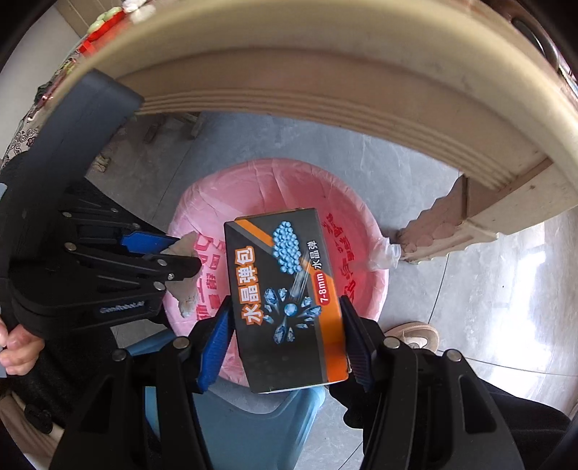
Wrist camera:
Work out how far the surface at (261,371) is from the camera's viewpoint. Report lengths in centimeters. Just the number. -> 8.8
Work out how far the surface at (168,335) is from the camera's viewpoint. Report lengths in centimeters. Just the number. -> 35.7
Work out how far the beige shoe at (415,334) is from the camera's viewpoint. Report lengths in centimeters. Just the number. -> 36.4
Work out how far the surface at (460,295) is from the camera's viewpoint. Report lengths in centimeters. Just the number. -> 41.0
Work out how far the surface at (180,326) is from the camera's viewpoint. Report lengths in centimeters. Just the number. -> 22.6
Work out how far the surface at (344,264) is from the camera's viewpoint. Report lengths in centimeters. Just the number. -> 33.5
